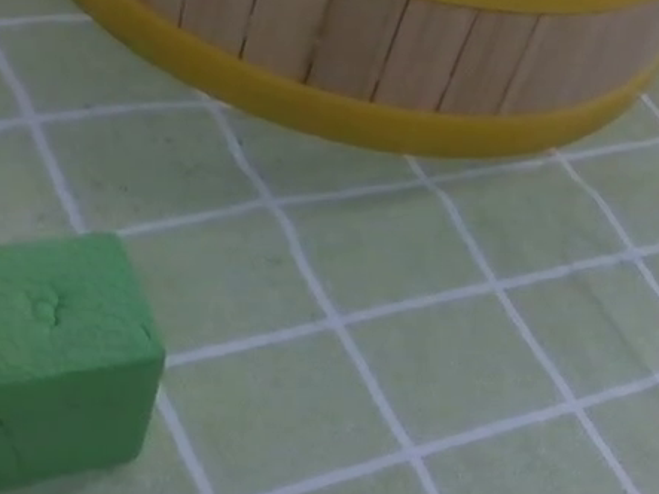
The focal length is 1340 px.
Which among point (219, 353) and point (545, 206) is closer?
point (219, 353)

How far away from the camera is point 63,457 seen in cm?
26.8

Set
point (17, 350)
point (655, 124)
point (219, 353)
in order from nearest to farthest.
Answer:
1. point (17, 350)
2. point (219, 353)
3. point (655, 124)

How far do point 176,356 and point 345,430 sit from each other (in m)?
0.04

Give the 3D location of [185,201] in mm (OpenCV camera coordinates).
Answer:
(-35, -11, 333)

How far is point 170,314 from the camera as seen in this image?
30.8 cm

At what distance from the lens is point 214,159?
1.139 feet

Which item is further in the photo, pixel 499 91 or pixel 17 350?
pixel 499 91

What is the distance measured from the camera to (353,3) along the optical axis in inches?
13.21

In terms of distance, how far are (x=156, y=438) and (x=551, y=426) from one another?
93mm

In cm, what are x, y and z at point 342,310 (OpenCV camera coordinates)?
(0.3, 1.5, 32.3)

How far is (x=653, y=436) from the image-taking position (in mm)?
320

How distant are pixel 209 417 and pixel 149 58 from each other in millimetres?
117

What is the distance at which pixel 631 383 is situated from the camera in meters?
0.33

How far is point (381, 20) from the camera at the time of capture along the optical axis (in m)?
0.34

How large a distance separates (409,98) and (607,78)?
6.4 cm

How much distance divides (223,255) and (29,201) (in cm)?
4.7

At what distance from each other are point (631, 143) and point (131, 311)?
195mm

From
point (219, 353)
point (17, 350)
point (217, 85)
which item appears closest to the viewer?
point (17, 350)

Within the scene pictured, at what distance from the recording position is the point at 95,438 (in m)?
0.27

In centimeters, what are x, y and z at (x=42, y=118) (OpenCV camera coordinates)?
(-7.1, -3.2, 34.0)

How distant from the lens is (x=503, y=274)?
1.135 feet

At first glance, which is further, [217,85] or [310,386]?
[217,85]
